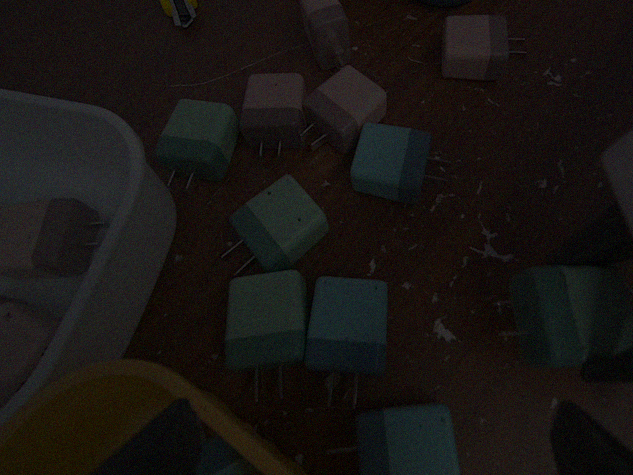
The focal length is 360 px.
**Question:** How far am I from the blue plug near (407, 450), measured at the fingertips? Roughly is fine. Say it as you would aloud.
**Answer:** Eighty-nine millimetres.

